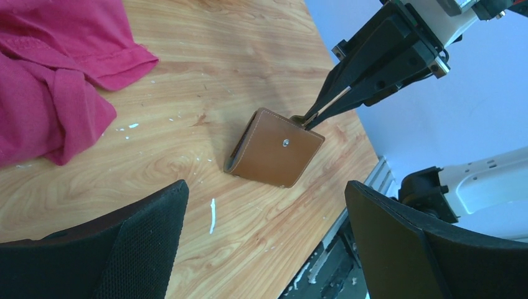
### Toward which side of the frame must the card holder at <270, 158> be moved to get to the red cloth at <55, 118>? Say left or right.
left

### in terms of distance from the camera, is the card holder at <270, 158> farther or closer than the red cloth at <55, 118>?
farther

